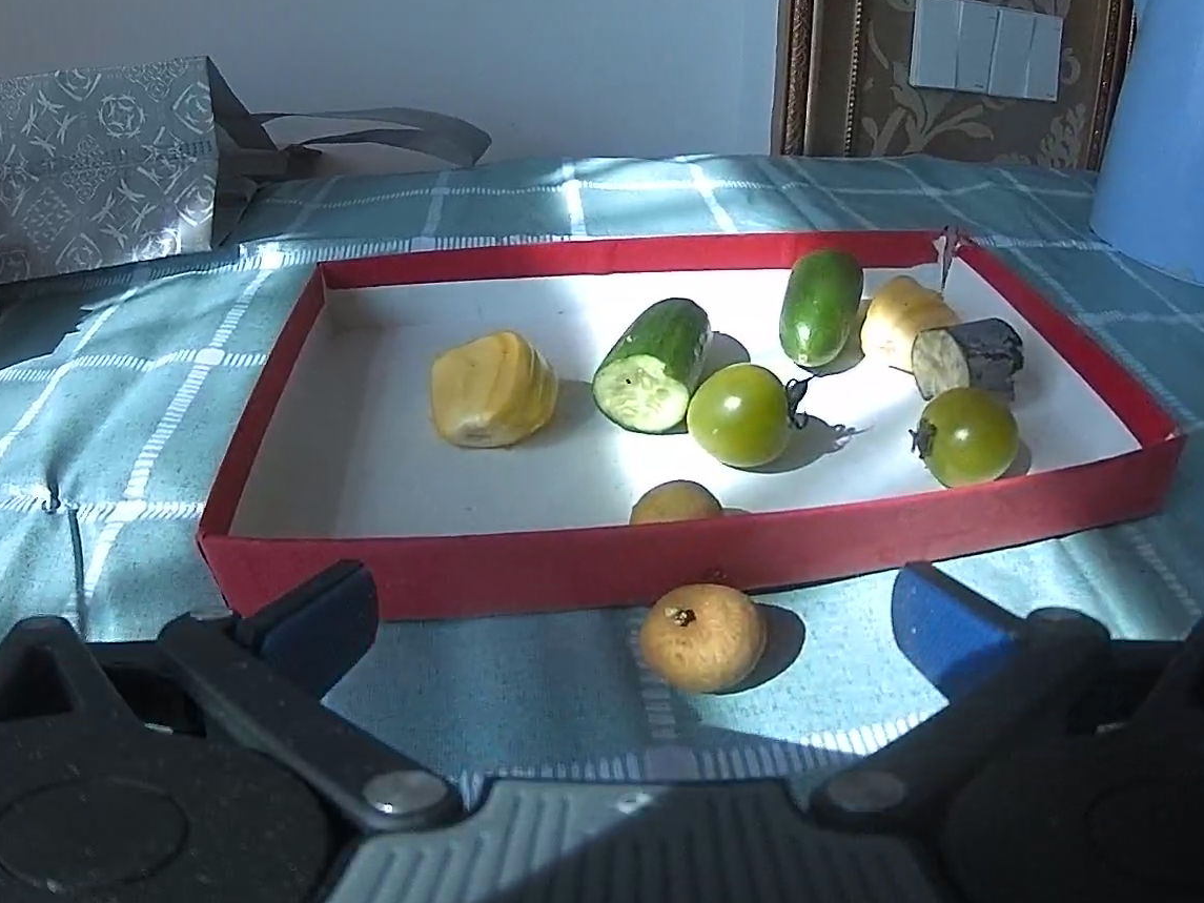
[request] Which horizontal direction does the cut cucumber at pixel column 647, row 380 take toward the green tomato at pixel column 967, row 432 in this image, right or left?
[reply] right
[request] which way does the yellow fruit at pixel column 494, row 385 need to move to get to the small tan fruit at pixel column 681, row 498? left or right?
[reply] right
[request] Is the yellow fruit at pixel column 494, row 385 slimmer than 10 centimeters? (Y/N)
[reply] Y.
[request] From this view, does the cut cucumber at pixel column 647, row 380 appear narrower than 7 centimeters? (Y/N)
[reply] Y.
